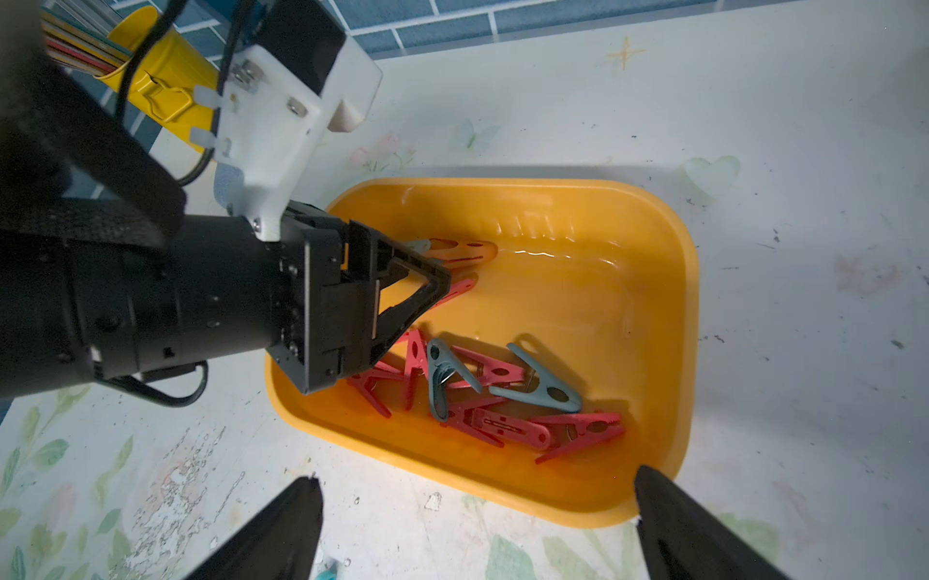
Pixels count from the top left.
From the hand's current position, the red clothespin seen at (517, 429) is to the right.
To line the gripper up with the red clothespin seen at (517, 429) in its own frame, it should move 3.0 cm right and 7.3 cm down.
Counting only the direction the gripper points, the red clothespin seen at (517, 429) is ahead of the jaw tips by 8.9 cm.
